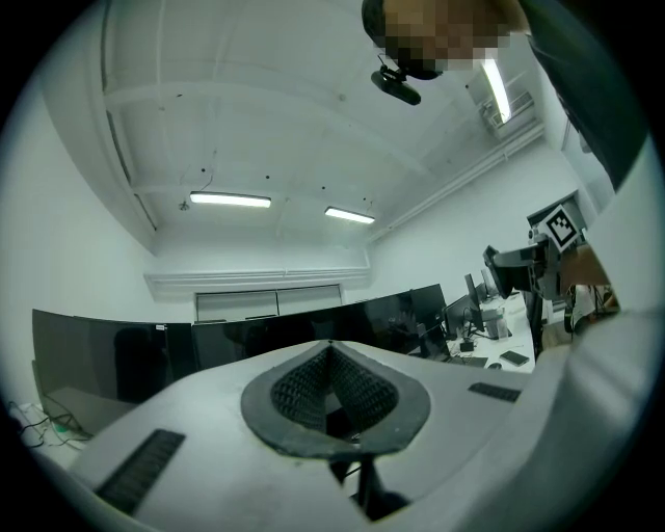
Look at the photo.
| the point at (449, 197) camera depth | 2.8 metres. |
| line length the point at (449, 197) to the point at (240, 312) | 5.4 metres. |
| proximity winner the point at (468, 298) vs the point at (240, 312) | The point at (468, 298). |
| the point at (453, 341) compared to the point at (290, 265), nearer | The point at (453, 341). |
